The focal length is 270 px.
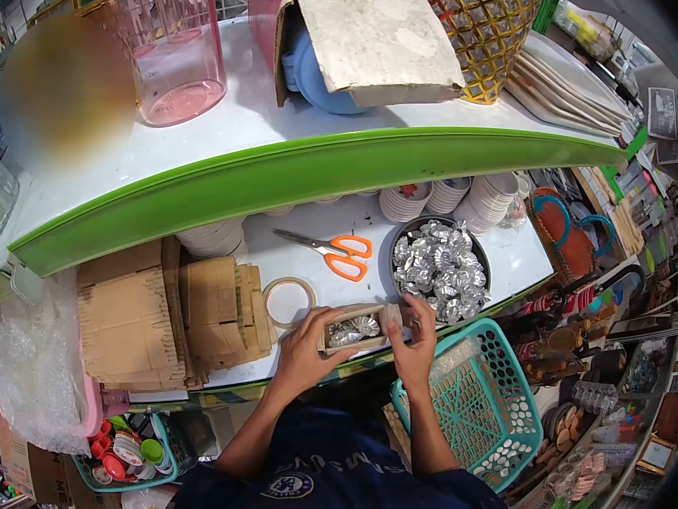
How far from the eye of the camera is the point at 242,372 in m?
0.388

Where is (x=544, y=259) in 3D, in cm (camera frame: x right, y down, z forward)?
(55.0, 1.6, 56.0)

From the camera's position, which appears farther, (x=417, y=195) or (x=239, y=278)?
(x=417, y=195)

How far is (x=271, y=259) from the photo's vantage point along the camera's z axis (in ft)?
1.549

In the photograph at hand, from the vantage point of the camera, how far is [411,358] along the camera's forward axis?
358mm

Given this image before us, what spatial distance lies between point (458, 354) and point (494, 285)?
0.201 m

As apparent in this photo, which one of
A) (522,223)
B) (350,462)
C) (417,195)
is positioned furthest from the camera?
(522,223)

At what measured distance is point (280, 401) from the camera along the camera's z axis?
0.340 m

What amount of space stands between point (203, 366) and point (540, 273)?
763 mm

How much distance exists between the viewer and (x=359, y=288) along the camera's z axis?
0.474 m

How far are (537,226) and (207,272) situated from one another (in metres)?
0.897

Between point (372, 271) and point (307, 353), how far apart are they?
20.0 cm

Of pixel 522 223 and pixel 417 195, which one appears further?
pixel 522 223

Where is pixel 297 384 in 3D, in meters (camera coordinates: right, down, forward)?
(-0.057, 0.186, 0.348)

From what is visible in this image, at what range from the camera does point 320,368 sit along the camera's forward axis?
35.9 centimetres

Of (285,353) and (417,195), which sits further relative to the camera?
(417,195)

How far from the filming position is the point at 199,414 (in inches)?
34.05

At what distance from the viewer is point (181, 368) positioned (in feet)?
0.879

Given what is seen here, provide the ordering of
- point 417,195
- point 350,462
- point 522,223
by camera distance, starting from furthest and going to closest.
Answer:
point 522,223
point 417,195
point 350,462

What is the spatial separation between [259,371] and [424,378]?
0.854ft

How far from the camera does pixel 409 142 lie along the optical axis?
13.9 cm

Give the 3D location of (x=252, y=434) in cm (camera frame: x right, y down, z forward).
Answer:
(-12.5, 27.1, 32.1)

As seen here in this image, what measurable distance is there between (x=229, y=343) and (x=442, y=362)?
496 mm
